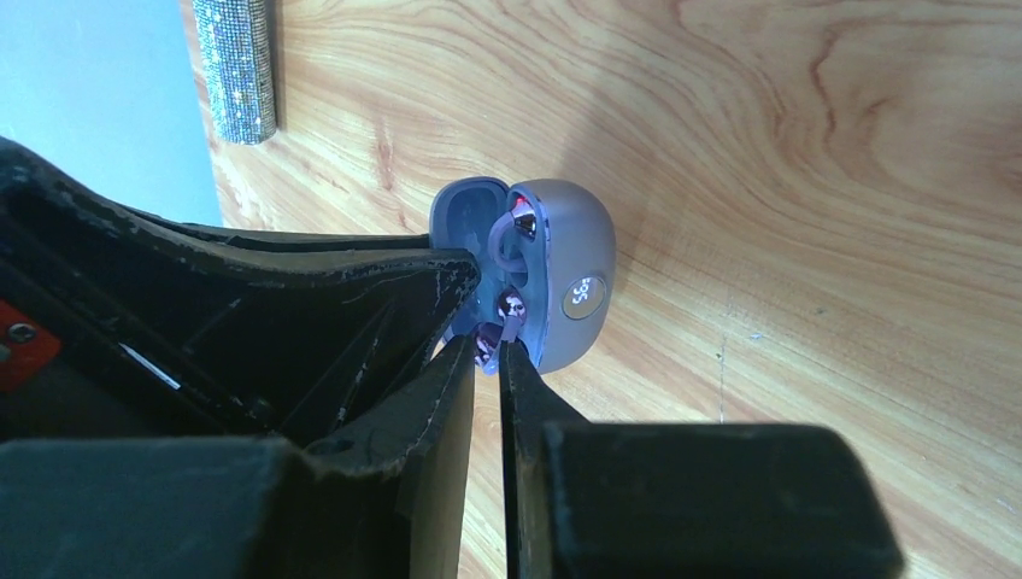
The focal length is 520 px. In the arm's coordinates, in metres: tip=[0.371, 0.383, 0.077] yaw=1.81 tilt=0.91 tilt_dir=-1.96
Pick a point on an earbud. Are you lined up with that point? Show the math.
Earbud: at (488, 341)
Spot straight below the gripper: (485, 349)
Gap right in the picture ≈ -0.008 m
Gap up in the picture ≈ -0.004 m
Picture right, in the arm's axes = (cos(yaw), sin(yaw)) = (cos(1.81), sin(1.81)) = (-0.237, 0.972)
Picture up, in the arm's axes = (-sin(yaw), cos(yaw)) = (-0.972, -0.237)
Move = gap right × picture right + gap up × picture up = -0.008 × (-0.237, 0.972) + (-0.004) × (-0.972, -0.237) = (0.006, -0.007) m
Target = tip + move = (0.371, 0.383) + (0.006, -0.007) = (0.377, 0.376) m
Distance to move = √(0.006² + (-0.007)²) = 0.009 m
Lined up (within 0.02 m)? 0.009 < 0.02, so yes
